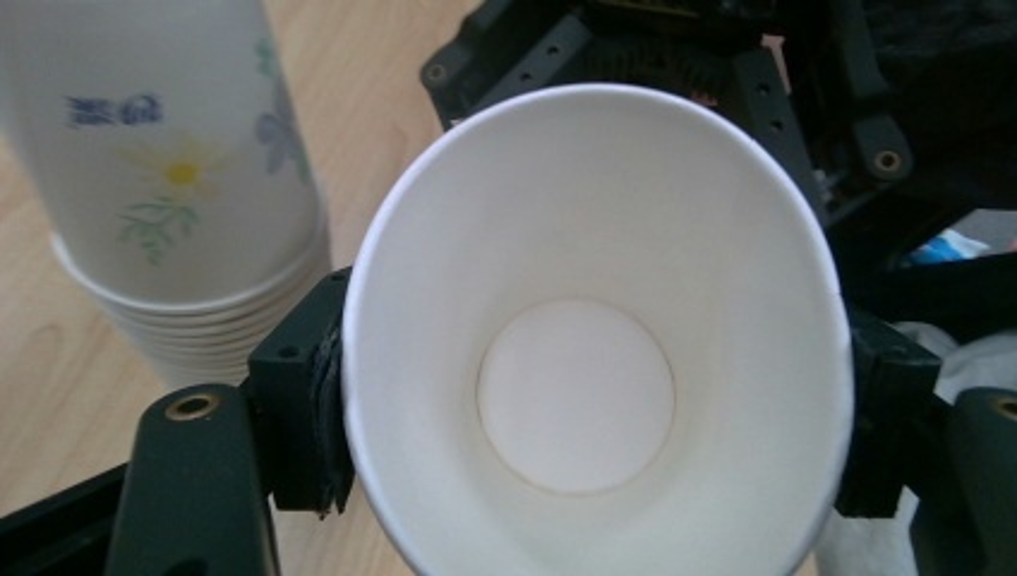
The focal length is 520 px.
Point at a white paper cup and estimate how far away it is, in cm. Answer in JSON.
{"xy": [598, 354], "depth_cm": 11.6}
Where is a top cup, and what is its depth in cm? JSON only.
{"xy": [149, 123], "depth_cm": 10.2}
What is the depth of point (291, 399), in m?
0.067
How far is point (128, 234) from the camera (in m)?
0.118
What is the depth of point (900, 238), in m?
0.382
